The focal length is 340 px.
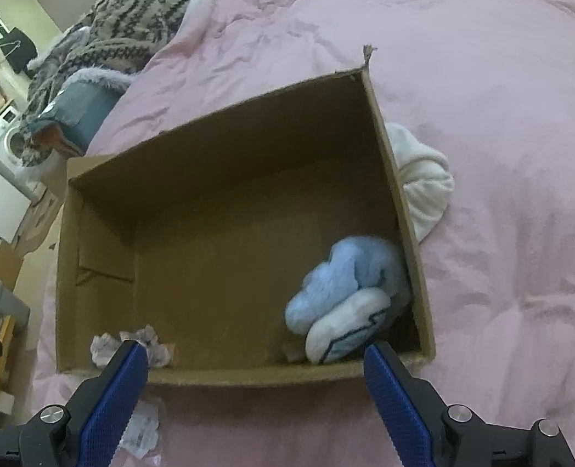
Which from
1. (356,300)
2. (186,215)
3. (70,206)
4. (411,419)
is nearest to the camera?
(411,419)

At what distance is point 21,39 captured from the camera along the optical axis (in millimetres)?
2013

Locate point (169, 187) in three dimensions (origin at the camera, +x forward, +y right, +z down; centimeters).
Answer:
(32.2, -11.7, -4.7)

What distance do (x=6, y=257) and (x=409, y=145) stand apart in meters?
2.399

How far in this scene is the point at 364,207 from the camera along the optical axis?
0.931 ft

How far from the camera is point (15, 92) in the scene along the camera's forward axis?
2.133m

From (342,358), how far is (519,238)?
188mm

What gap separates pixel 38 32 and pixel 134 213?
355.5 cm

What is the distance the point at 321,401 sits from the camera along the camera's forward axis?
222 millimetres

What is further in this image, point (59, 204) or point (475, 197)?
point (59, 204)

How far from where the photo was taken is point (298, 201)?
30.5 centimetres

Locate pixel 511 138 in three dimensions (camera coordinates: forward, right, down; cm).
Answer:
(30.1, 24.6, -10.7)

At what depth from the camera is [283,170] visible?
0.318 m

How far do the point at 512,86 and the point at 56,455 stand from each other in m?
0.533

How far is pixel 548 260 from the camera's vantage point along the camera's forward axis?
0.720 ft

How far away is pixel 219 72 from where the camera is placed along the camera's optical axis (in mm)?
693

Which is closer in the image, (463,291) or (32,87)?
(463,291)

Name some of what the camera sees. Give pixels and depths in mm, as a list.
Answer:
- bedspread [535,152]: 278 mm
- bed [535,207]: 248 mm
- cardboard box [107,273]: 308 mm
- plush toy [349,300]: 205 mm
